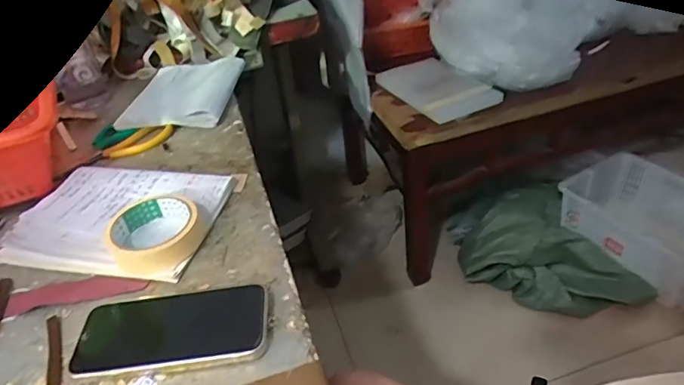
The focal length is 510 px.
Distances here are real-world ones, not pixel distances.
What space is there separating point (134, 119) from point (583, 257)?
3.570ft

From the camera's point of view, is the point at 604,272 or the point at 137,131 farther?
the point at 604,272

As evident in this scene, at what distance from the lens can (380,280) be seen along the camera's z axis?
1.483m

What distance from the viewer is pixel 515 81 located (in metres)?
1.139

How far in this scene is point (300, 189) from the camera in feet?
5.032

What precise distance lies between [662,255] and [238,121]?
1.059 meters

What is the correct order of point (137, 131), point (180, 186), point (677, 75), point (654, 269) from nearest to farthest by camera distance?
point (180, 186) → point (137, 131) → point (677, 75) → point (654, 269)

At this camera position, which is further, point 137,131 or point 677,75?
point 677,75

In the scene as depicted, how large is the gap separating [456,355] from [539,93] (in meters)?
0.638

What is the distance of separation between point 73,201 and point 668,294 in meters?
1.258

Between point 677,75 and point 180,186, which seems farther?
point 677,75

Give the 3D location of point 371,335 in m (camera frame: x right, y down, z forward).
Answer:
(0.073, 0.352, 1.252)

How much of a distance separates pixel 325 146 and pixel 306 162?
0.323 ft

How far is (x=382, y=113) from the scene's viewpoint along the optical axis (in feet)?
3.936

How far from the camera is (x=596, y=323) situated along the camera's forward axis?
1.208 meters

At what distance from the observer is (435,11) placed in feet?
3.929

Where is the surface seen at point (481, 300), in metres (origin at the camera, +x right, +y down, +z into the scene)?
(0.357, 0.278, 1.304)

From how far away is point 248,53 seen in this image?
3.260 feet

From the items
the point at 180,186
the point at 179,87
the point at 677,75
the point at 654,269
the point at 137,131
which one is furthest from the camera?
the point at 654,269

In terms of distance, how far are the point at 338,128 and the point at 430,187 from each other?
0.475 meters

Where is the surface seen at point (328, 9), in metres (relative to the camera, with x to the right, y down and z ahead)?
(-0.034, -0.447, 1.241)

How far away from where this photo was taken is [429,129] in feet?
3.517

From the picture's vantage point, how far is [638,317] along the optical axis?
1191 millimetres
